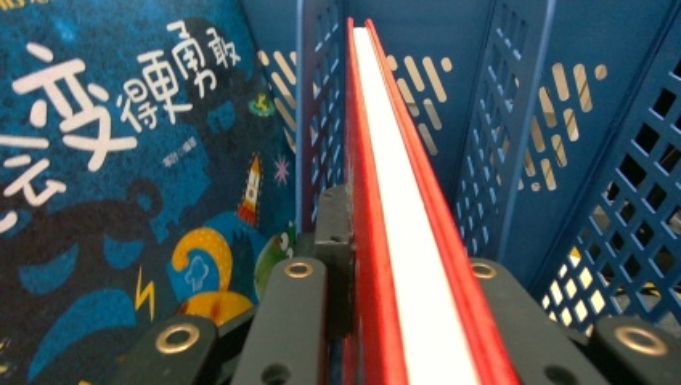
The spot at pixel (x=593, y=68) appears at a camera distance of 188 millimeters.
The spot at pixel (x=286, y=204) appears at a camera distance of 248 millimeters.
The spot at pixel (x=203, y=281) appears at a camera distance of 168 millimeters.
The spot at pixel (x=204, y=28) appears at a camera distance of 175 millimeters.
